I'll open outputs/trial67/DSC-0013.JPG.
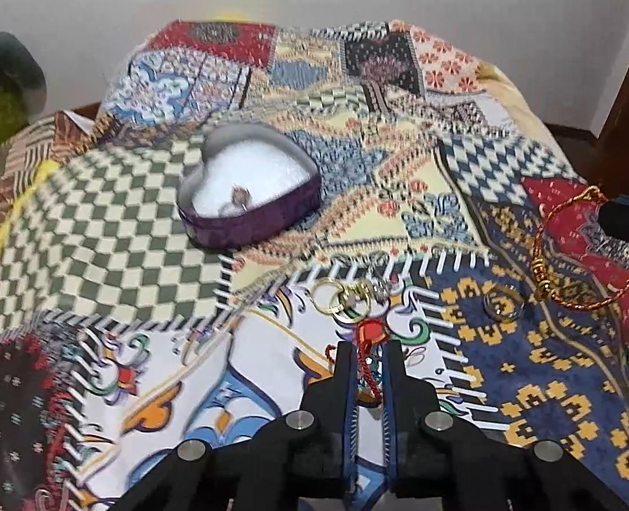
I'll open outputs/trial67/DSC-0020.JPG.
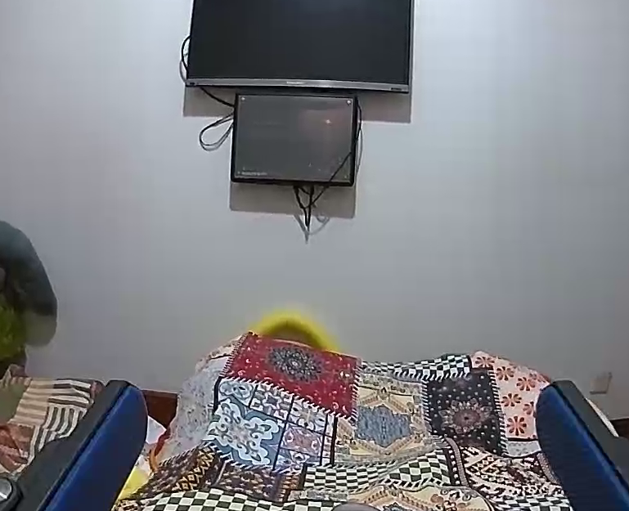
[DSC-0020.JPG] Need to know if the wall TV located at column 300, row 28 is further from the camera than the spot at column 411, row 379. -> Yes
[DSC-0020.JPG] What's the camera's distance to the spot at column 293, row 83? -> About 1.553 m from the camera.
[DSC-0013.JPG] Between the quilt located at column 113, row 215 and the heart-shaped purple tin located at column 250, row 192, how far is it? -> Best guess: 0.120 m.
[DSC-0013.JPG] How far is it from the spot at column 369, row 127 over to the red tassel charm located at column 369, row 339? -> Just about 0.245 m.
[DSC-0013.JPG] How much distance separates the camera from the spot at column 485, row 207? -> Looks like 0.248 m.
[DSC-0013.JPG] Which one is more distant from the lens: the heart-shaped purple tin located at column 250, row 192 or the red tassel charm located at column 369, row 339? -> The heart-shaped purple tin is farther.
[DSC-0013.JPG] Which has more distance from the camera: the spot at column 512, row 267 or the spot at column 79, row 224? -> That's the spot at column 79, row 224.
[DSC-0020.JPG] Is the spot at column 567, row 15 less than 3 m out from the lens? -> Yes
